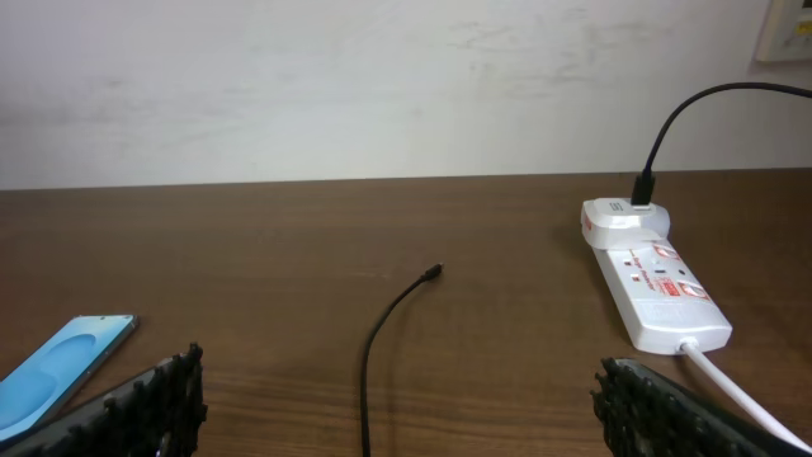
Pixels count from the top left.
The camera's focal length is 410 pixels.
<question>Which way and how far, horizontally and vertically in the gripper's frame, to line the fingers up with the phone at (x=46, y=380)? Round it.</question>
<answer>29 cm left, 18 cm down</answer>
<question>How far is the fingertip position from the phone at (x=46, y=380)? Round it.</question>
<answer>38 cm</answer>
